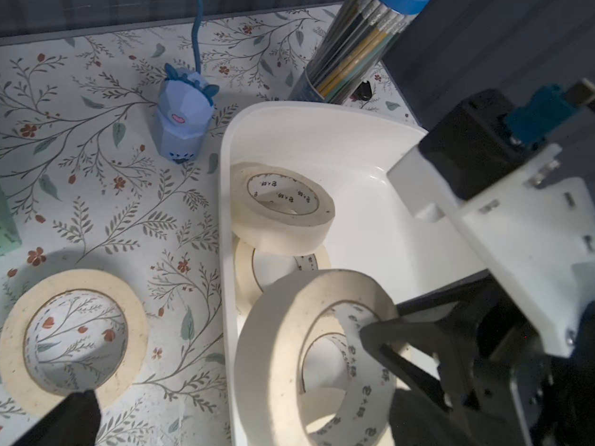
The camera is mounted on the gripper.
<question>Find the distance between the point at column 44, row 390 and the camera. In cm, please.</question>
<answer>21.7</answer>
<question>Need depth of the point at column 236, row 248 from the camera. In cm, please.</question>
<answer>32.7</answer>
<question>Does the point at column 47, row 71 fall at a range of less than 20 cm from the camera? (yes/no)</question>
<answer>no</answer>
